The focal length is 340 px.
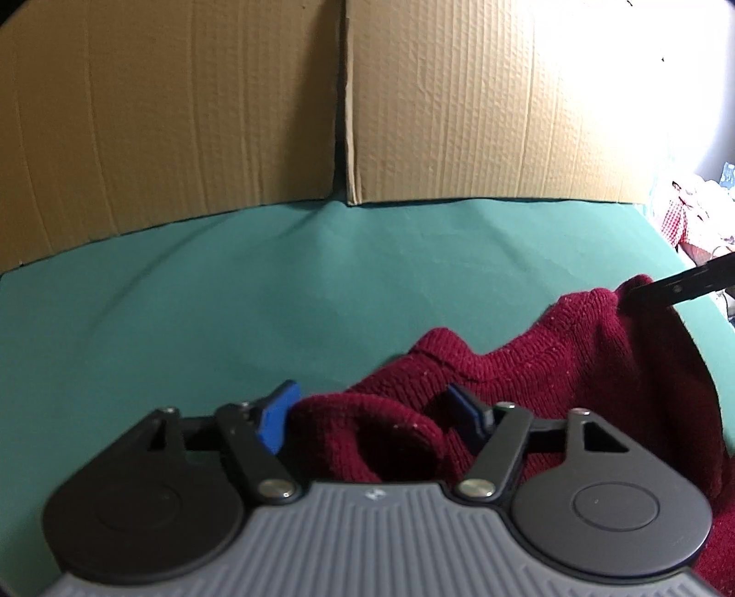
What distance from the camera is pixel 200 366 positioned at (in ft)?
0.527

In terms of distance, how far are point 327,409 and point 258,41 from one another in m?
0.230

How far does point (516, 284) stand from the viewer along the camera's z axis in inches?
9.00

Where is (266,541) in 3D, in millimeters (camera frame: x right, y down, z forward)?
(-18, 40, 45)

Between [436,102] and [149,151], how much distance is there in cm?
22.1

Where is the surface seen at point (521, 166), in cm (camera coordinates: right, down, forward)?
(14.0, -13.1, 29.0)

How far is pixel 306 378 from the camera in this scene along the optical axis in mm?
166

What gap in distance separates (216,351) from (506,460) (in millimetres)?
151

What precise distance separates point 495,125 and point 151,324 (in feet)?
0.994

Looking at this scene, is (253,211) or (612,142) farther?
(612,142)

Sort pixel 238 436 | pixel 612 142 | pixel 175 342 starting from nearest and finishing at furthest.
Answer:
1. pixel 238 436
2. pixel 175 342
3. pixel 612 142

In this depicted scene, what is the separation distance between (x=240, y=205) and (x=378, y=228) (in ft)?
0.358

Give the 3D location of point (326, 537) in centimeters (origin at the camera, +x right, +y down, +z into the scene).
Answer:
(-0.8, 4.0, 4.8)

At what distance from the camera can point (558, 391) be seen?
163mm

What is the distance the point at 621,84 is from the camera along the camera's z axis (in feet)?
0.872

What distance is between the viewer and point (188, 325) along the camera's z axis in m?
0.175

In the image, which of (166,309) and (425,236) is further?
(425,236)

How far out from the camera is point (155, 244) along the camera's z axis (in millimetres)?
215

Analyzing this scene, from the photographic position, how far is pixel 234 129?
20.8 centimetres

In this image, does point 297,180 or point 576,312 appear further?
point 297,180

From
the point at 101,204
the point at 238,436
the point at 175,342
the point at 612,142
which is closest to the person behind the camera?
the point at 238,436

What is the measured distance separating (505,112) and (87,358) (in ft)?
1.195

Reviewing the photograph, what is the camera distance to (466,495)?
5.9 cm
